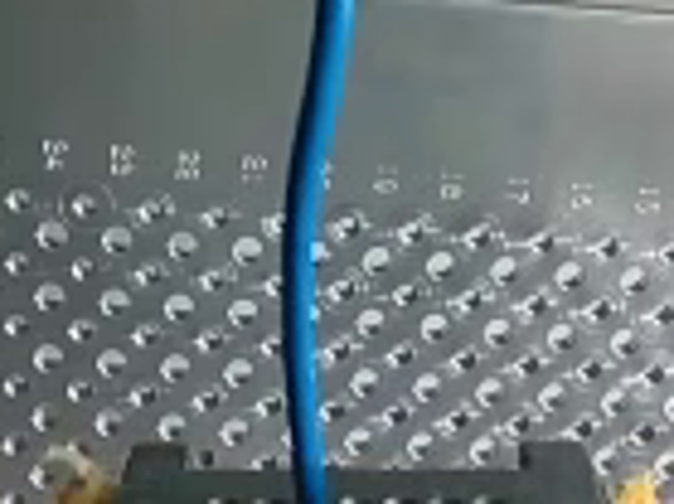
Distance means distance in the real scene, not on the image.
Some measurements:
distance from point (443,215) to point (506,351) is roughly 48 mm
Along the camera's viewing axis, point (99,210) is 445 mm out.
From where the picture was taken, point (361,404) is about 461 mm away.
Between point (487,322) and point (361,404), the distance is 48 mm.
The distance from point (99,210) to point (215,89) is 52 mm.
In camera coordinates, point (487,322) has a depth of 455 mm.
